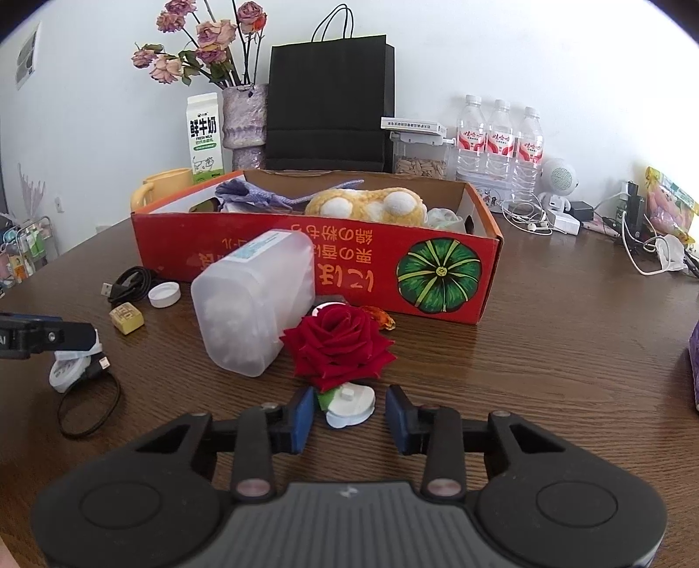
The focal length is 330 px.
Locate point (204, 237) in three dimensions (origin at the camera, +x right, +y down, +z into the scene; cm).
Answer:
(-12.2, -6.5, 24.7)

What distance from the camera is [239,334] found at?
0.555 ft

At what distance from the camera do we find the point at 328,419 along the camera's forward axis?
0.157 metres

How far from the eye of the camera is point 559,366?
0.199 m

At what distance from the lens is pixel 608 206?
53.5cm

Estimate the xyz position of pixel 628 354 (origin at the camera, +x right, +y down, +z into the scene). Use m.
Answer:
(0.244, 0.034, 0.206)

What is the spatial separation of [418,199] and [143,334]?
24.4 centimetres

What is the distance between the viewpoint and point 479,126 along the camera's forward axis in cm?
53.8

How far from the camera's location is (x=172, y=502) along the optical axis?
46mm

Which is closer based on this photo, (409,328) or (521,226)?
(409,328)

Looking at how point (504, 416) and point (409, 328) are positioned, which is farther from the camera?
point (409, 328)

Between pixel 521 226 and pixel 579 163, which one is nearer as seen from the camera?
pixel 521 226

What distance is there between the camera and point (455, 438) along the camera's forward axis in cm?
7.6

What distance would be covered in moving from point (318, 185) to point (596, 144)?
24.54 inches

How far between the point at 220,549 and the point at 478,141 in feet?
2.270

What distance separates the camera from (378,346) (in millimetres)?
175

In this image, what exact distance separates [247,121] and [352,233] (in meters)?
0.559

